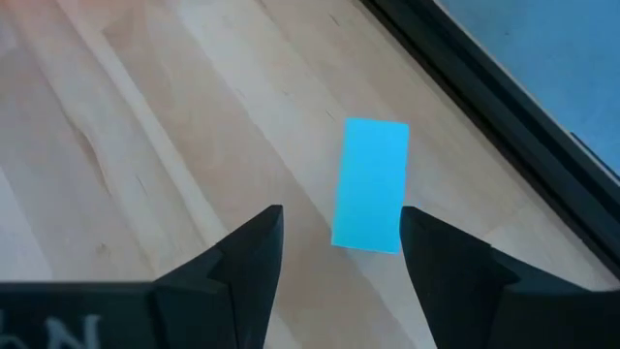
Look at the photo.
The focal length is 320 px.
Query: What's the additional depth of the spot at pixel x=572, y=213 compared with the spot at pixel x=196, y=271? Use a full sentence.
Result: With the spot at pixel x=196, y=271 set to zero depth, the spot at pixel x=572, y=213 sits at 9.5 cm.
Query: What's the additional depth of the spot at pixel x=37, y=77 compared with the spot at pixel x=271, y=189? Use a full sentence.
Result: With the spot at pixel x=271, y=189 set to zero depth, the spot at pixel x=37, y=77 sits at 2.8 cm.
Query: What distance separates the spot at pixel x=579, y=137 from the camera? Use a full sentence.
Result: From where the picture was taken, the spot at pixel x=579, y=137 is about 17.1 cm away.
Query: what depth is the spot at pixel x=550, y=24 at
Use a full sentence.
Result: The range from the camera to the spot at pixel x=550, y=24 is 18.8 cm.
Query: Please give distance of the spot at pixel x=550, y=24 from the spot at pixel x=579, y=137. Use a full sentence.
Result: A string stretched from the spot at pixel x=550, y=24 to the spot at pixel x=579, y=137 would measure 7.2 cm.
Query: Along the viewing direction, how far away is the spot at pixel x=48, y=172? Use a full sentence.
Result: The distance between the camera and the spot at pixel x=48, y=172 comes out to 18.9 cm.
